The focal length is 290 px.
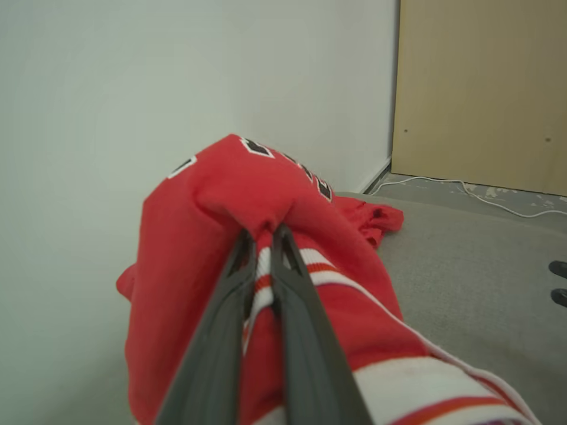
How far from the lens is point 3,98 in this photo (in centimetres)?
27.0

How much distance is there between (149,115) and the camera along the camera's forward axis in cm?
40.8

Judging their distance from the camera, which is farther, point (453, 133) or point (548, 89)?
point (453, 133)

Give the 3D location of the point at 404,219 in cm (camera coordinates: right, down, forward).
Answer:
(20.8, 1.1, 52.9)

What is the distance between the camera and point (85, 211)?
14.29 inches

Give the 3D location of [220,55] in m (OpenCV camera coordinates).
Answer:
(-0.110, -0.273, 0.488)

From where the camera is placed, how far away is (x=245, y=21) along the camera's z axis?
1.695ft

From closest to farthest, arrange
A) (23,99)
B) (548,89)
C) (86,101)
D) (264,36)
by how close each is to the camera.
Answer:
(23,99)
(86,101)
(264,36)
(548,89)

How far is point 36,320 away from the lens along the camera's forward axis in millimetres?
337

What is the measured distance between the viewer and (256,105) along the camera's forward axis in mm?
584

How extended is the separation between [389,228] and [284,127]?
1.102ft

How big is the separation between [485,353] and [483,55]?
3.146 feet

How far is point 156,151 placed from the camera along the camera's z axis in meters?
0.431

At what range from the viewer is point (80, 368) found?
15.56 inches

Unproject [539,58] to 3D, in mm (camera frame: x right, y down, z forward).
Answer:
(727, -439, 840)

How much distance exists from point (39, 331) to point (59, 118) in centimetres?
27.1

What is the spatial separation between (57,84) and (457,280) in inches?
21.34

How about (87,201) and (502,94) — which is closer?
(87,201)

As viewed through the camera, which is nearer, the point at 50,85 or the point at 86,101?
the point at 50,85

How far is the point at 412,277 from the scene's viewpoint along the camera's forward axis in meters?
0.393

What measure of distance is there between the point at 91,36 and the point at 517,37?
107.8 centimetres

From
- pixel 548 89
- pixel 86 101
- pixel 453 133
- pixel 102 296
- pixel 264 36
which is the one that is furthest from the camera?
pixel 453 133

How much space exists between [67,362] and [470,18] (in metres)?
1.269
